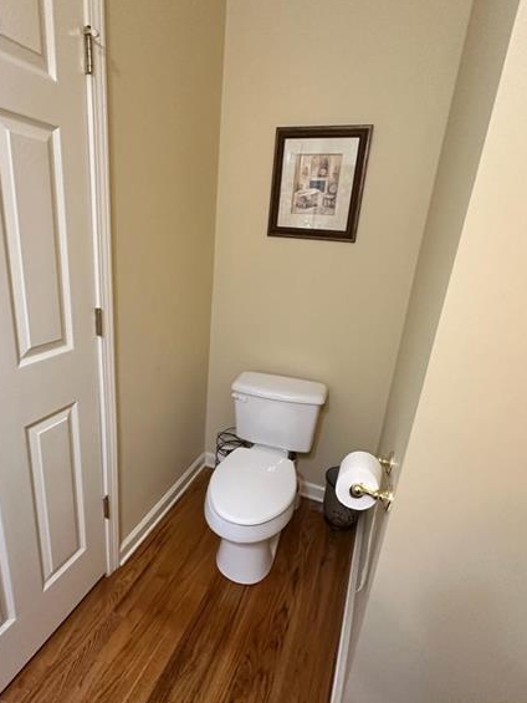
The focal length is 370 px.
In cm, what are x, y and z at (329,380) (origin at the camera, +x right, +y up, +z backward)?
(31, -14, -187)

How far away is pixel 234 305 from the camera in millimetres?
1935

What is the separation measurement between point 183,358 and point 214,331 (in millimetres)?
298

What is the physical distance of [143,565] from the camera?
5.03 ft

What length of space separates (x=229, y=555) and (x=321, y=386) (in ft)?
2.74

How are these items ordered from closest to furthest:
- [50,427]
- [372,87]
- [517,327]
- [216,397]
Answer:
1. [517,327]
2. [50,427]
3. [372,87]
4. [216,397]

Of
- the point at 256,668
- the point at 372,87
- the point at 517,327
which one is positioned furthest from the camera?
the point at 372,87

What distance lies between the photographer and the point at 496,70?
25.7 inches

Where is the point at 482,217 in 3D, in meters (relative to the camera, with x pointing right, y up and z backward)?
(0.35, 0.22, -0.64)

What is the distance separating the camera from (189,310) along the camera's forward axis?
5.72ft

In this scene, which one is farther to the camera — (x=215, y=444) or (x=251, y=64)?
(x=215, y=444)

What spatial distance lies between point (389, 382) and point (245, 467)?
77cm

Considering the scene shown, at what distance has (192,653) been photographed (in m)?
1.24

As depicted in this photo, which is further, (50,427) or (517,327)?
(50,427)

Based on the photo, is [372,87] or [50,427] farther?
[372,87]

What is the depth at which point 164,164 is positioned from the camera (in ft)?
4.45

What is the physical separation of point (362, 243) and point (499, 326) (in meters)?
1.09

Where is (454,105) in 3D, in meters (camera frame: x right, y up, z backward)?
(0.64, 0.84, -1.35)

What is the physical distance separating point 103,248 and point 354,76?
1218mm

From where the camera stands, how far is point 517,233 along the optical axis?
2.07 ft

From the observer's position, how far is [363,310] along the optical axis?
1.75m

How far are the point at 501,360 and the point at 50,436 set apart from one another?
1123 mm

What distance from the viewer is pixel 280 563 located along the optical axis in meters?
1.64
